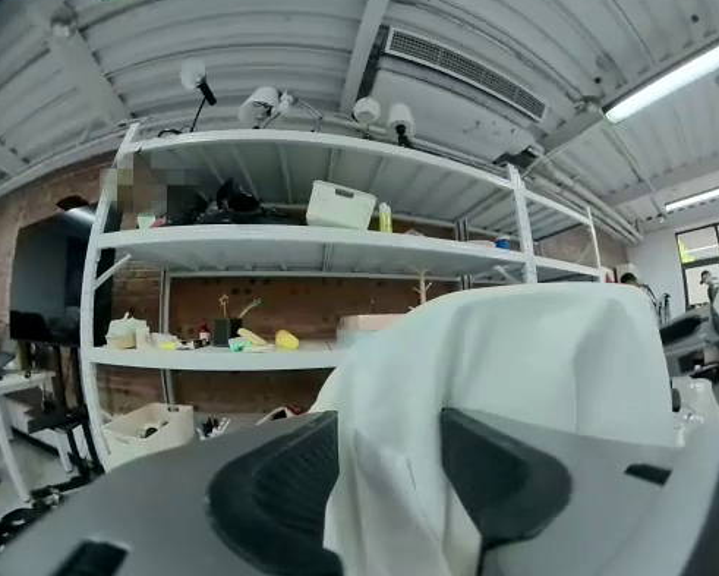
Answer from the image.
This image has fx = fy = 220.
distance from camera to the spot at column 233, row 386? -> 3.8 feet
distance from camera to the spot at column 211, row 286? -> 4.0 feet
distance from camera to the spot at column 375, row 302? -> 4.6 feet
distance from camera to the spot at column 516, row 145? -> 4.6 feet
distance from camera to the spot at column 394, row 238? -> 2.6 feet
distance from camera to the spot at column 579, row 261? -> 4.3 feet
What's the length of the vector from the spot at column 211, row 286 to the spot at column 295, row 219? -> 2.6 feet
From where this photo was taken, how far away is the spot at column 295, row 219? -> 2.7 feet
